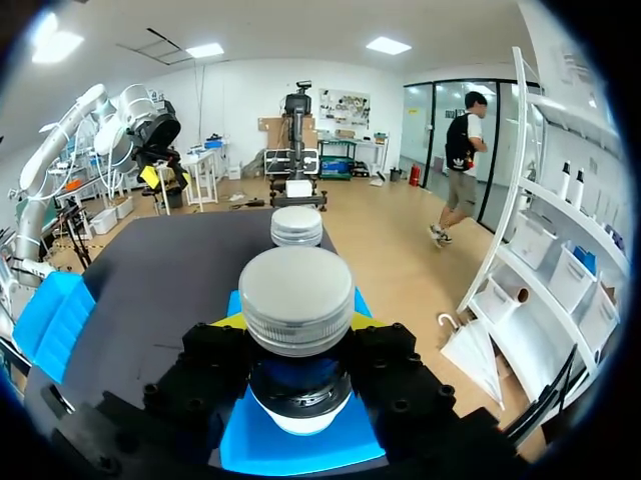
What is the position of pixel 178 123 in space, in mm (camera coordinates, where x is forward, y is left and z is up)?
(341, 275, 235)

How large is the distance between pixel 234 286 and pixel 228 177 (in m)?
3.83

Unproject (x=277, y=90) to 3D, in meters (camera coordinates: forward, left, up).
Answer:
(3.375, 0.597, 2.777)

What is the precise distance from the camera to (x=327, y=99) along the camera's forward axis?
362.5 centimetres

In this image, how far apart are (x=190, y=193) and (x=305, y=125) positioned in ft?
6.82

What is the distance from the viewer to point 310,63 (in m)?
3.18

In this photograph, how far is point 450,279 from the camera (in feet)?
4.88

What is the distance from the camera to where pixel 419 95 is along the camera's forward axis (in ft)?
10.71

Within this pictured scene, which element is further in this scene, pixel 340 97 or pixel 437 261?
pixel 340 97

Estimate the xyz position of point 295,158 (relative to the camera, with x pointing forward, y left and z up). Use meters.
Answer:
(2.371, 0.152, 0.887)

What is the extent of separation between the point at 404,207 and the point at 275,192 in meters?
1.83

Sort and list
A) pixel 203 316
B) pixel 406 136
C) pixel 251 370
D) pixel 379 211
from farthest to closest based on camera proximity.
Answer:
pixel 406 136
pixel 379 211
pixel 203 316
pixel 251 370

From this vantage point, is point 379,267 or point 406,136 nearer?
point 379,267

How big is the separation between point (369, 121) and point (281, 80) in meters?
2.01

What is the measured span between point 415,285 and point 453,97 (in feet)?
11.08

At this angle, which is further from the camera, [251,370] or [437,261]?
[437,261]

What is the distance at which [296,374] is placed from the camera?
0.239ft

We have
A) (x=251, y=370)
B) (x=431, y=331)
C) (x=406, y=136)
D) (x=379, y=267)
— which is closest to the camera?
(x=251, y=370)

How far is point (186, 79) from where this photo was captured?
2834 millimetres

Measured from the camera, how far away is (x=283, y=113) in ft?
11.77

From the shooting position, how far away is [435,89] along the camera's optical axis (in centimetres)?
278.0

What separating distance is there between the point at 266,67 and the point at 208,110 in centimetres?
141.0

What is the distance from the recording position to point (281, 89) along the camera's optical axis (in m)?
3.38
